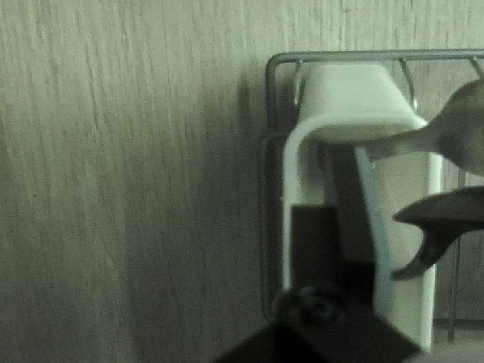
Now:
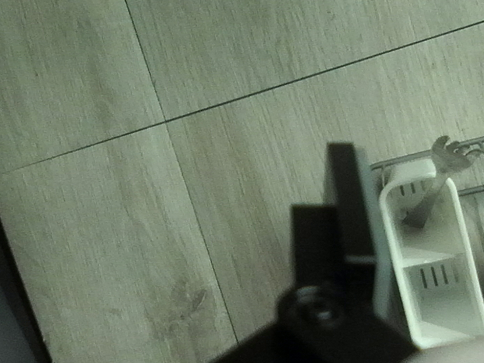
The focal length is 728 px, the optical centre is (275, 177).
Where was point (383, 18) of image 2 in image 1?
out of view
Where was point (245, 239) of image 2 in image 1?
out of view
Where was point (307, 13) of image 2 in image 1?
out of view
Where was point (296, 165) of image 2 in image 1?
out of view
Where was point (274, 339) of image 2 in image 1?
on the gripper
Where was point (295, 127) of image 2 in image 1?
out of view
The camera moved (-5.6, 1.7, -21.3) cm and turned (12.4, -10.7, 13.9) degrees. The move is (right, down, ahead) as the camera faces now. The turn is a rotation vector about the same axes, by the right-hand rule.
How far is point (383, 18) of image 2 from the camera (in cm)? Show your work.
In image 1: out of view, so can't triangulate
Depth: about 50.0 cm
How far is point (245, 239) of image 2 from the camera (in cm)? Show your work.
In image 1: out of view, so can't triangulate
Depth: about 54.8 cm
